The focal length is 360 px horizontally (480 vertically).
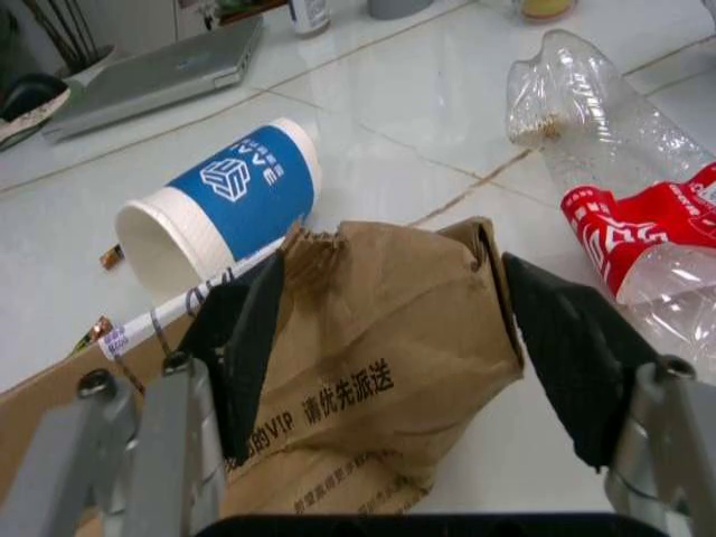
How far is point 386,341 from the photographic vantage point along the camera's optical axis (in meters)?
0.122

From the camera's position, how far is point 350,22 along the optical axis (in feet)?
1.663

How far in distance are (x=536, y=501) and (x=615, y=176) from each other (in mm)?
145

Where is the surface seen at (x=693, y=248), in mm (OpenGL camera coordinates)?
(150, 8, -157)

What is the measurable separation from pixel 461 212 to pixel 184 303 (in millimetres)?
181

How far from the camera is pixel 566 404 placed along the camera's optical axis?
94 mm

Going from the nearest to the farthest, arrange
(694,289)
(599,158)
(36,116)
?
1. (694,289)
2. (599,158)
3. (36,116)

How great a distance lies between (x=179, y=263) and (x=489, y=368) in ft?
0.641

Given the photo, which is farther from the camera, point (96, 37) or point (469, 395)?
point (96, 37)

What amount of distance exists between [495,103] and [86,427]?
12.86 inches

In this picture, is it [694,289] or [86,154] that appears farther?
[86,154]

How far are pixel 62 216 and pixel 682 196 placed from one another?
0.519 meters

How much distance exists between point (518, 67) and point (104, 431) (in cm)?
26.8

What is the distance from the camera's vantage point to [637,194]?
7.35 inches

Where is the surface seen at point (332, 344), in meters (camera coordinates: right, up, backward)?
(-0.008, -0.020, -0.134)

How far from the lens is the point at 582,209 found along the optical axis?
0.578 ft

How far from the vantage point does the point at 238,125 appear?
0.405 m

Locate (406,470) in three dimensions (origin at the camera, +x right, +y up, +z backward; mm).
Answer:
(21, -58, -140)

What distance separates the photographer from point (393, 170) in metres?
0.291

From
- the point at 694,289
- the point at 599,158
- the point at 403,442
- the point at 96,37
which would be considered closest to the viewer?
the point at 403,442

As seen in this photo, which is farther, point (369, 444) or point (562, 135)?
point (562, 135)

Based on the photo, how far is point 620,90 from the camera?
0.225 metres

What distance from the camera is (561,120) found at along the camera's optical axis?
0.773 ft
